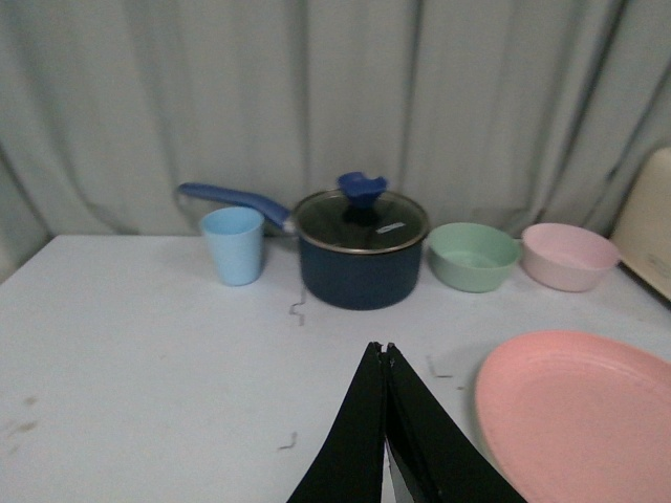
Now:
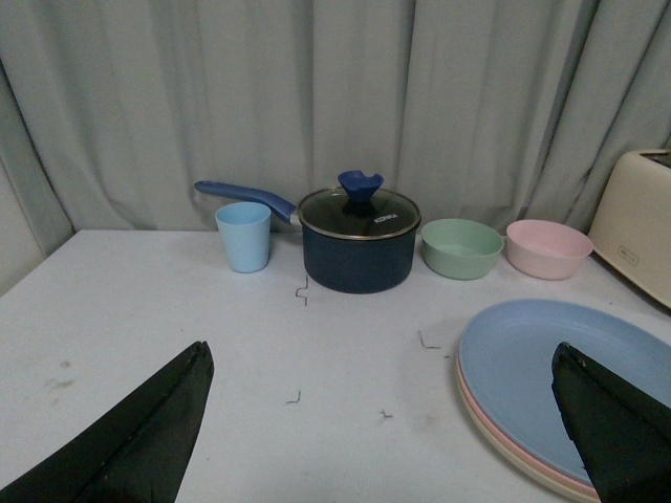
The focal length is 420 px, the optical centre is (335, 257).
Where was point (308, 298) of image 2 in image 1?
[305, 316]
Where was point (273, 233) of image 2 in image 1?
[266, 239]
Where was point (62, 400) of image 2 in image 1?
[21, 448]
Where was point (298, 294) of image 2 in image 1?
[294, 312]
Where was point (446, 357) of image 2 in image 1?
[459, 389]
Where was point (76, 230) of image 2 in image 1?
[51, 235]
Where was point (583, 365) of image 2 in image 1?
on the gripper
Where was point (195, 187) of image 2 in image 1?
[179, 189]
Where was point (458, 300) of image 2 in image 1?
[471, 317]
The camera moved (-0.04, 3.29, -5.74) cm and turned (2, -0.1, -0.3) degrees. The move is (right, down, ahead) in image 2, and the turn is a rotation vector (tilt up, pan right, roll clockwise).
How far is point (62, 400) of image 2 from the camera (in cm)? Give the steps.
Same point in image 1: (21, 448)
Lens distortion: small
Corrected for the turn = (21, 448) rotated by (-2, 0.1, 0.3) degrees = (16, 464)
Parallax in y = 464 − 400 = 64 px
Pixels from centre = 464 − 257 = 207 px
Depth = (focal length × move down − pixels from centre × move ahead) / parallax = (420 × 3.29 − 207 × (-5.74)) / 64 = (1381.8 − (-1188.18)) / 64 = 2569.98 / 64 = 40.2 cm
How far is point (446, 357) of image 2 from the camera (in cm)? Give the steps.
Same point in image 1: (459, 389)
Lens distortion: small
Corrected for the turn = (459, 389) rotated by (-2, 0.1, 0.3) degrees = (461, 406)
Parallax in y = 406 − 357 = 49 px
Pixels from centre = 406 − 257 = 149 px
Depth = (focal length × move down − pixels from centre × move ahead) / parallax = (420 × 3.29 − 149 × (-5.74)) / 49 = (1381.8 − (-855.26)) / 49 = 2237.06 / 49 = 45.7 cm
